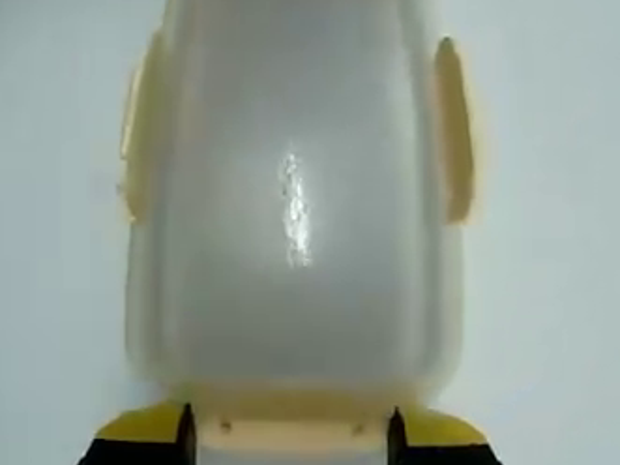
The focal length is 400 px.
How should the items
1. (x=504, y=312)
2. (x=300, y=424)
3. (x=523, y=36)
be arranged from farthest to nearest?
(x=523, y=36) → (x=504, y=312) → (x=300, y=424)

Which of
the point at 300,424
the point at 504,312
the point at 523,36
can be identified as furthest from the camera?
the point at 523,36

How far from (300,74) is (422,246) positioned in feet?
0.244

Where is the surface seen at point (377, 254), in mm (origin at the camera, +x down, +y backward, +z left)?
(7, -126, -22)

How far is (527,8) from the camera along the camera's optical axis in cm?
15.8

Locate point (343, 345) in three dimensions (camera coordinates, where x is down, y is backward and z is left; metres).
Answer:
(0.036, -0.122, -0.011)

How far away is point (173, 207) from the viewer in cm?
12.6

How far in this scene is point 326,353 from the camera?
121 mm

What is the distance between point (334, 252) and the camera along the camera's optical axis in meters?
0.126

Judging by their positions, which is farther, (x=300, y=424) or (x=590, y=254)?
(x=590, y=254)

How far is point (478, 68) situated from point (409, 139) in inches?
2.13

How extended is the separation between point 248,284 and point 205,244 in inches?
0.74

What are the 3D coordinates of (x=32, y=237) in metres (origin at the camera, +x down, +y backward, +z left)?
(0.002, -0.128, 0.108)

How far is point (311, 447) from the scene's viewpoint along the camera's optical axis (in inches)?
4.39

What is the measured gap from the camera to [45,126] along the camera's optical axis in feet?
0.445

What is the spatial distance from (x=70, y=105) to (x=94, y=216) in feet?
0.170

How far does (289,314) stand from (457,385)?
6.6 centimetres

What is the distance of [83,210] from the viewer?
0.429ft

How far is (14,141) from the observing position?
0.440ft

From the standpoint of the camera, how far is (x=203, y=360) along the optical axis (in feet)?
0.392

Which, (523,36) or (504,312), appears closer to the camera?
(504,312)

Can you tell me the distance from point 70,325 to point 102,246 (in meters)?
0.032
